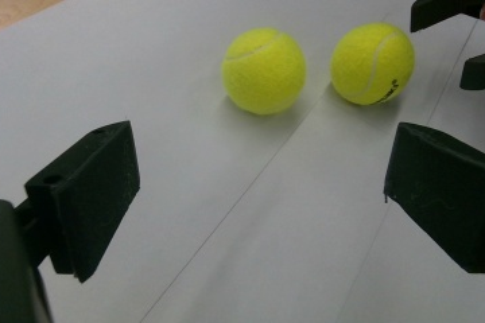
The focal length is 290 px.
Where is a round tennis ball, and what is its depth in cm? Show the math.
Position in the image: (373, 53)
Edges: (330, 63), (412, 63)
Span in pixels = 412 − 330 = 82 px
Real span ≈ 6.2 cm
Distance = focal length × real span / span in pixels = 290 × 6.2 / 82 = 21.9 cm
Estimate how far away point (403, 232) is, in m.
0.205
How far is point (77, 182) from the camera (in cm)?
6.5
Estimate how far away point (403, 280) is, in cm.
18.7
